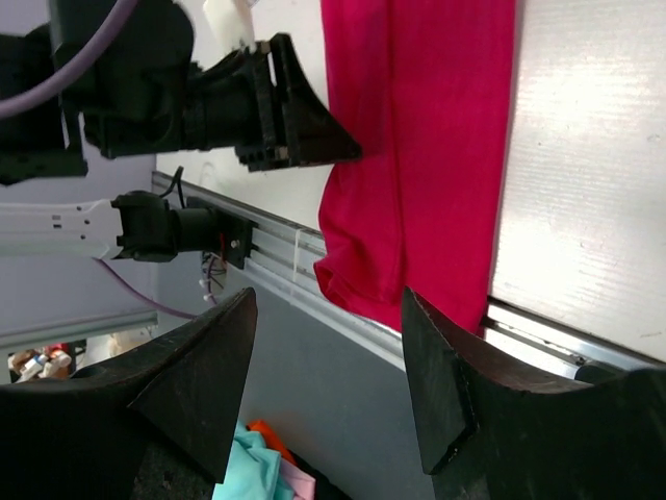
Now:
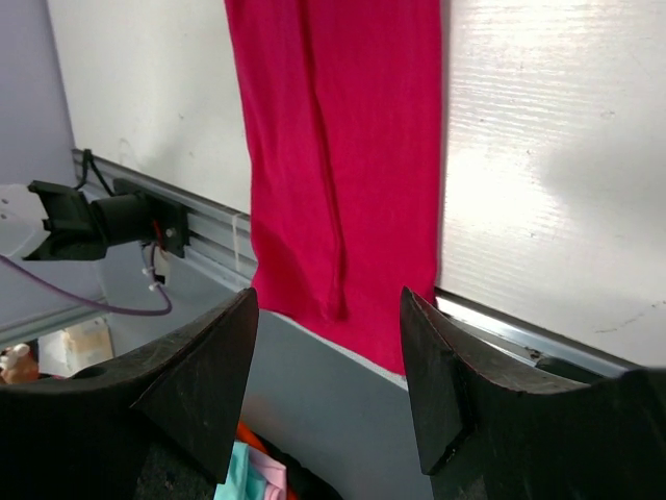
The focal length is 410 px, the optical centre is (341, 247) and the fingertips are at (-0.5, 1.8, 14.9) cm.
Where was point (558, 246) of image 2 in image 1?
[606, 254]
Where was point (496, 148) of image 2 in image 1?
[551, 167]
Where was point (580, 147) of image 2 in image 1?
[628, 165]
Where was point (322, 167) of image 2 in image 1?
[391, 166]
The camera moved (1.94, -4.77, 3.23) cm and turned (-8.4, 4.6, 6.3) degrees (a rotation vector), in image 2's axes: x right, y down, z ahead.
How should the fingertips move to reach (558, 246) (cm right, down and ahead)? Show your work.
In image 1: (606, 254)
Lens distortion: small
Without the rotation = (606, 254) rotated by (8.4, -4.6, -6.3) degrees = (561, 168)
Shift in y = 168 - 246 = -78 px
Pixels from centre = 168 - 247 = -79 px
Depth = (focal length * move down - pixels from centre * move ahead) / shift = (410 * (-4.77) - (-79) * 3.23) / (-78) = (-1955.7 - (-255.17)) / (-78) = -1700.53 / (-78) = 21.8 cm
Right of the camera = (x - centre x) * depth / focal length = (558 - 341) * 21.8 / 410 = 11.5 cm
Down from the camera = (y - centre y) * depth / focal length = (246 - 247) * 21.8 / 410 = -0.1 cm
Offset = (right, down, depth) - fingertips = (11.5, -0.1, 21.8) - (-0.5, 1.8, 14.9) = (12.0, -1.9, 6.9) cm
Between the fingers? no
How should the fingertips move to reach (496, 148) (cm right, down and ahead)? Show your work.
In image 1: (551, 167)
Lens distortion: small
Without the rotation = (551, 167) rotated by (8.4, -4.6, -6.3) degrees = (506, 85)
Shift in y = 85 - 148 = -63 px
Pixels from centre = 85 - 247 = -162 px
Depth = (focal length * move down - pixels from centre * move ahead) / shift = (410 * (-4.77) - (-162) * 3.23) / (-63) = (-1955.7 - (-523.26)) / (-63) = -1432.44 / (-63) = 22.7 cm
Right of the camera = (x - centre x) * depth / focal length = (496 - 341) * 22.7 / 410 = 8.6 cm
Down from the camera = (y - centre y) * depth / focal length = (148 - 247) * 22.7 / 410 = -5.5 cm
Offset = (right, down, depth) - fingertips = (8.6, -5.5, 22.7) - (-0.5, 1.8, 14.9) = (9.1, -7.3, 7.8) cm
Between the fingers? no
